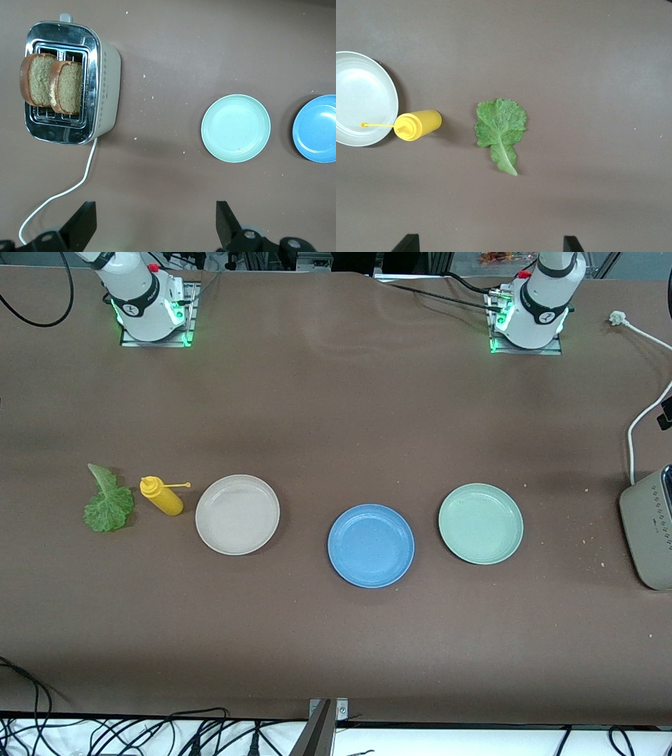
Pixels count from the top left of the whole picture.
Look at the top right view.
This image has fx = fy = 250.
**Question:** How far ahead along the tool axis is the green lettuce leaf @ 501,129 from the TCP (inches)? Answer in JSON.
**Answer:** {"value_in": 15.1}

